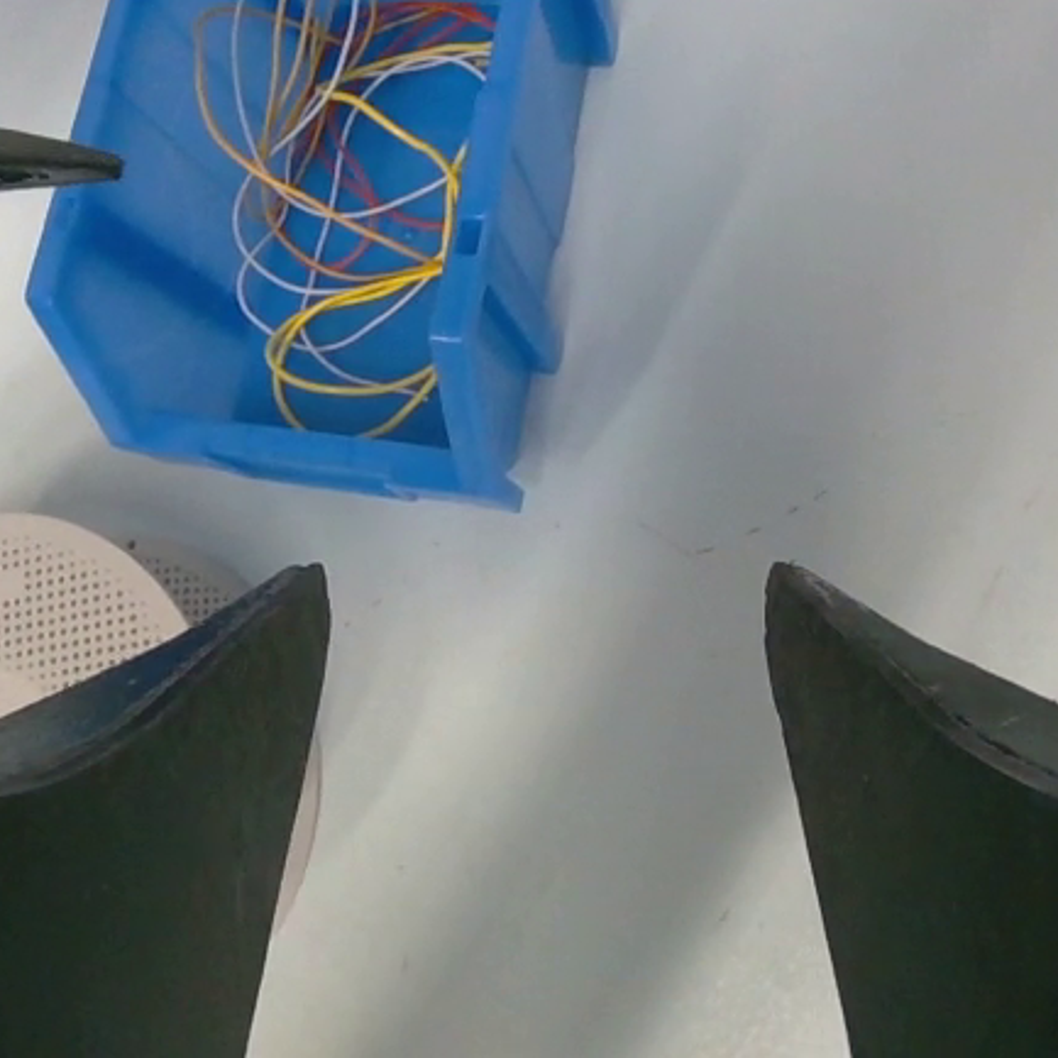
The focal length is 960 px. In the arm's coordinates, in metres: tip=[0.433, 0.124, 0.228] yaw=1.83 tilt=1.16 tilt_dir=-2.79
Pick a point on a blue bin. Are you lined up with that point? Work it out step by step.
Blue bin: pixel (140, 318)
Going straight down, the gripper lands at: (669, 670)
Gap right in the picture ≈ -0.178 m
Gap up in the picture ≈ 0.124 m
Picture right, in the arm's axes = (cos(yaw), sin(yaw)) = (cos(1.83), sin(1.83)) = (-0.256, 0.967)
Picture up, in the arm's axes = (-sin(yaw), cos(yaw)) = (-0.967, -0.256)
Move = gap right * picture right + gap up * picture up = -0.178 * (-0.256, 0.967) + 0.124 * (-0.967, -0.256) = (-0.074, -0.204) m
Goal = tip + move = (0.433, 0.124) + (-0.074, -0.204) = (0.359, -0.080) m
Length of the move = sqrt((-0.074)^2 + (-0.204)^2) = 0.217 m
Lined up (within 0.02 m)? 0.217 >= 0.02, so no
